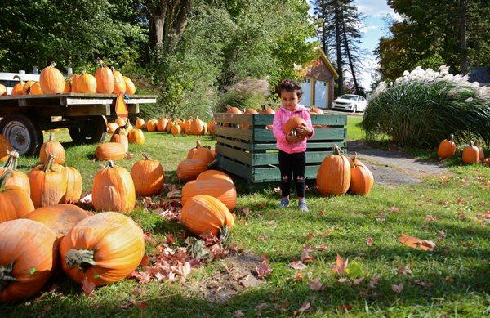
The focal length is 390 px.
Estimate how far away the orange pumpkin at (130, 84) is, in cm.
813.3
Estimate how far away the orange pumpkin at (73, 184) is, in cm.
392.3
